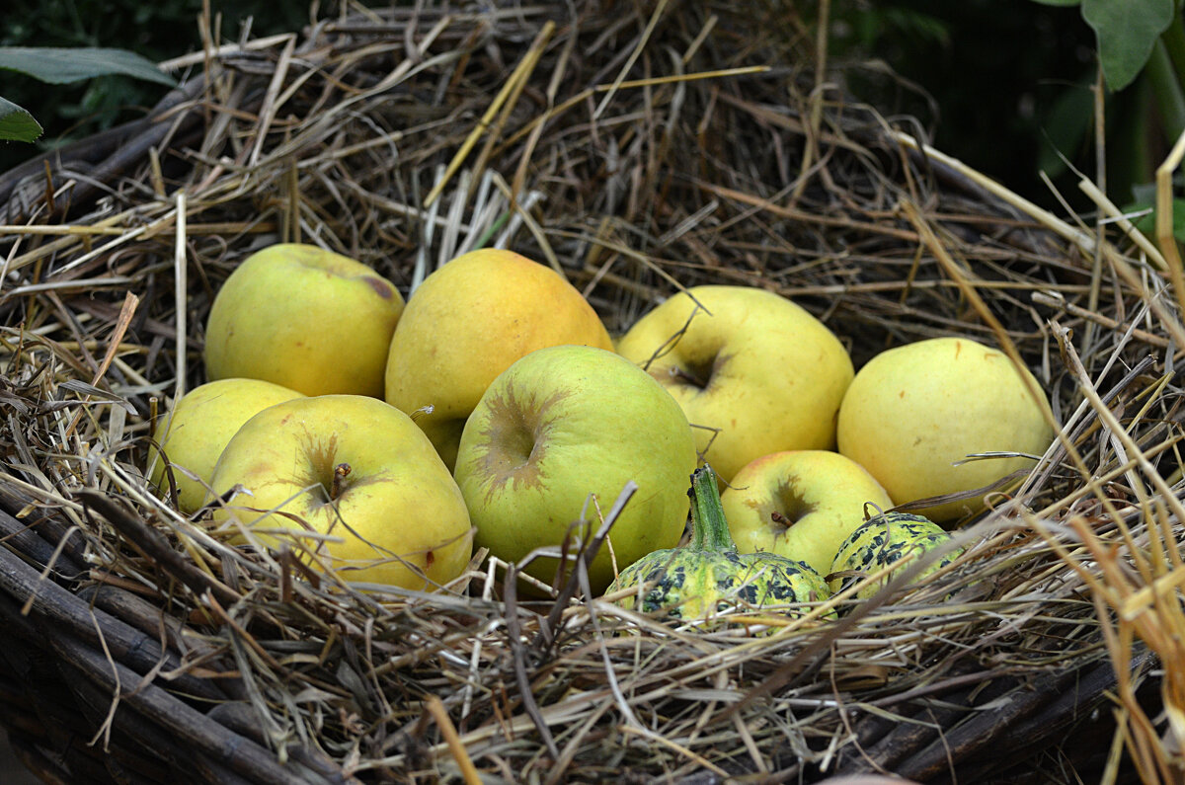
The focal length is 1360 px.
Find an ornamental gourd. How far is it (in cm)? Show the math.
Position in the image: (713, 571)
Edge pixels: (621, 571), (820, 576)
Apparent size = sqrt((820 - 621)^2 + (576 - 571)^2) = 199 px
Real size ≈ 5.9 cm
Distance from the camera = focal length * real size / apparent size = 1360 * 5.9 / 199 = 40.3 cm
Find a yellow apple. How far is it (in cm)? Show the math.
Position in the image: (348, 492)
Edge pixels: (226, 444), (470, 542)
Apparent size = sqrt((470 - 226)^2 + (542 - 444)^2) = 263 px
Real size ≈ 8.0 cm
Distance from the camera = focal length * real size / apparent size = 1360 * 8.0 / 263 = 41.4 cm
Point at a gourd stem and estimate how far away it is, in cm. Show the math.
Position in the image: (707, 513)
Edge pixels: (700, 468), (713, 549)
Apparent size = sqrt((713 - 700)^2 + (549 - 468)^2) = 82 px
Real size ≈ 2.6 cm
Distance from the camera = focal length * real size / apparent size = 1360 * 2.6 / 82 = 43.1 cm
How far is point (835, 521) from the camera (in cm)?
46.6
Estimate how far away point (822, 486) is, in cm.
48.0
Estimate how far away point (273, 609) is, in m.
0.357
